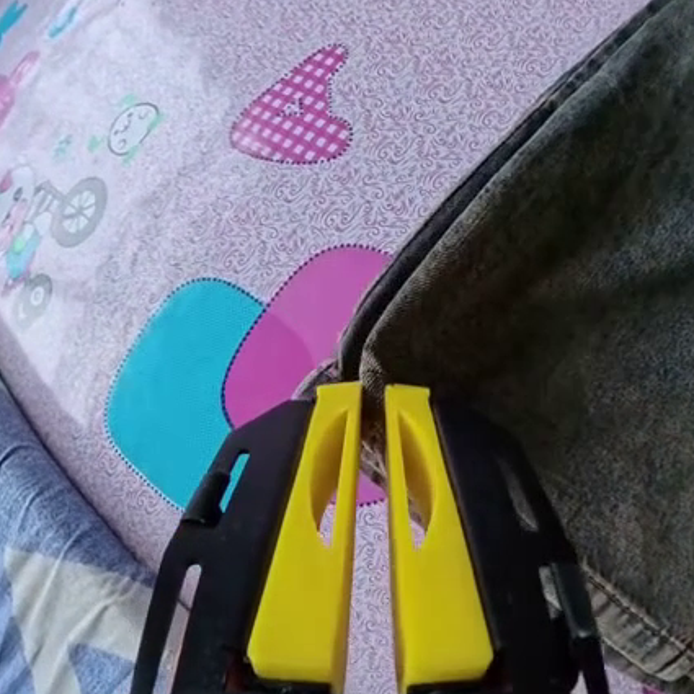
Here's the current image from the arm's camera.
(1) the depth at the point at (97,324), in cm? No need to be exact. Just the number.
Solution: 33
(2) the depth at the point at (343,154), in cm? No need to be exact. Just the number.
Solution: 30
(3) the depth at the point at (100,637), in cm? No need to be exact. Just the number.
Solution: 24
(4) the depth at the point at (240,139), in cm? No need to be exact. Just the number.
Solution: 32
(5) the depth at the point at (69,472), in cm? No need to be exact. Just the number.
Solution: 32
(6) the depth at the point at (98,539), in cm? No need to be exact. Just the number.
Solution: 27
